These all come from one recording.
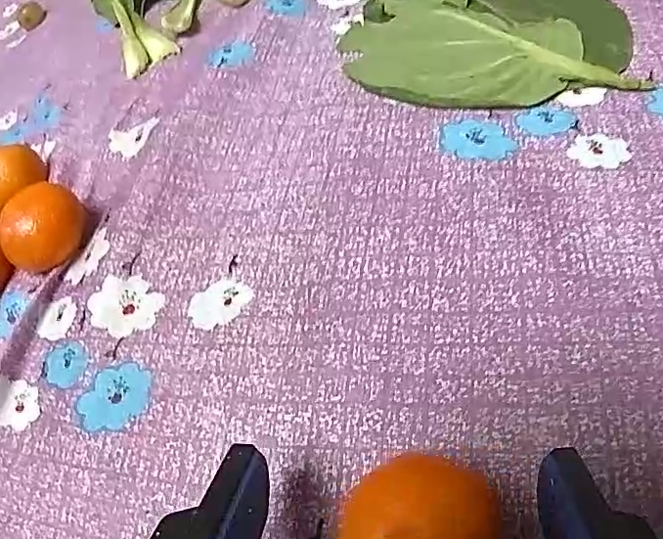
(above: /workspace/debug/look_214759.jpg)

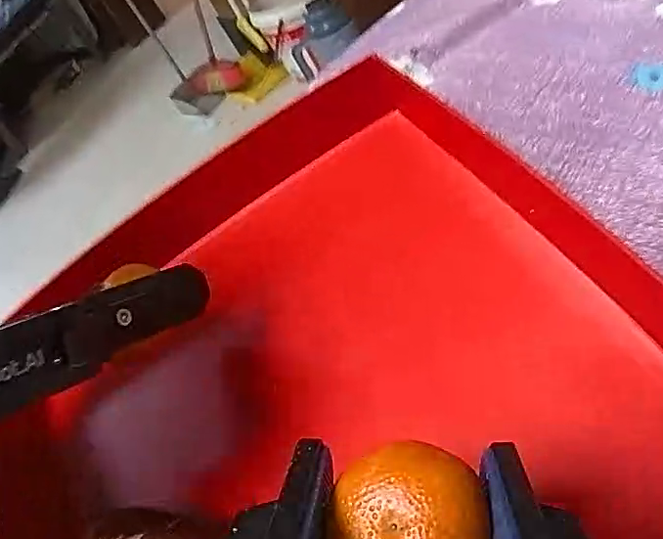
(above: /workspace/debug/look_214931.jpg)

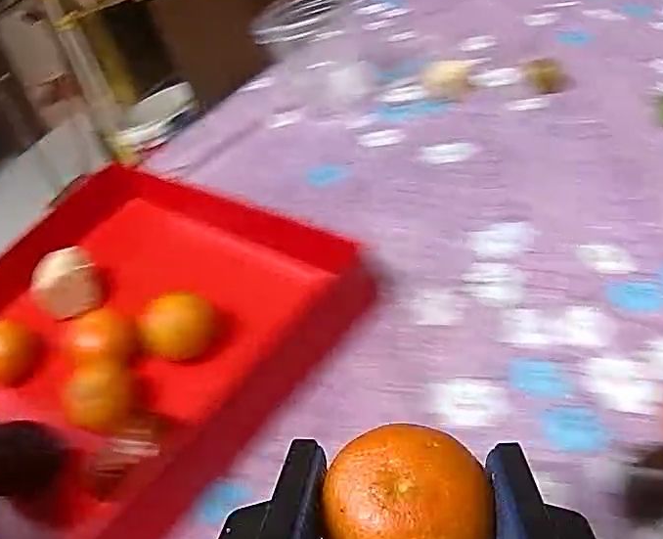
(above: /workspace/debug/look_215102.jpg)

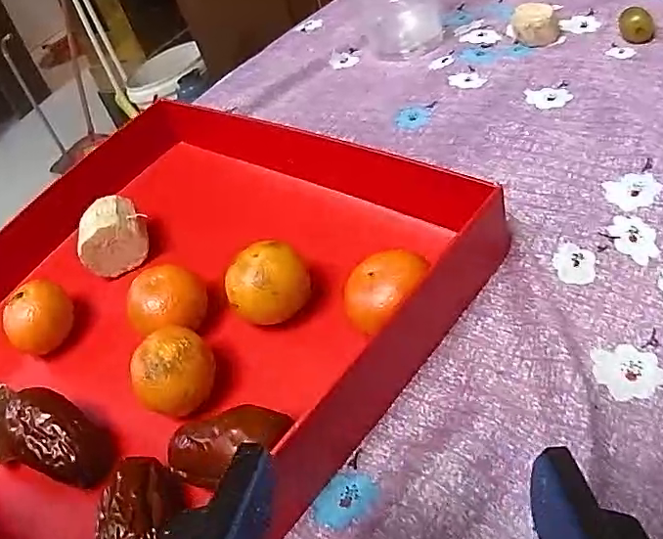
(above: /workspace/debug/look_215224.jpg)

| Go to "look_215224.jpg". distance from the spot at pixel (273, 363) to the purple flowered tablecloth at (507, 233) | 103 mm |
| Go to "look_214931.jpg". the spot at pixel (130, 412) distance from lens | 234 mm |
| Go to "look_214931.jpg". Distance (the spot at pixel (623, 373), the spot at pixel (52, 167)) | 3020 mm |
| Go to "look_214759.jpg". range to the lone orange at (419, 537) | 95 mm |
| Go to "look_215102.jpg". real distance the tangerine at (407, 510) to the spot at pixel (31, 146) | 3914 mm |
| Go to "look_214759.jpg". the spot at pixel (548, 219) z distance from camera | 167 mm |
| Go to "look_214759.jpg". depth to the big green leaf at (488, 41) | 216 mm |
